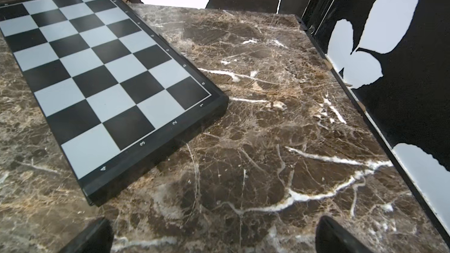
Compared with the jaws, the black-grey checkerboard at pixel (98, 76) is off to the left.
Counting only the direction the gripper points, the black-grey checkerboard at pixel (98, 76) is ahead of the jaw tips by 5.2 inches.
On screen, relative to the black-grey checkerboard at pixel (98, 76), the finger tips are lower.
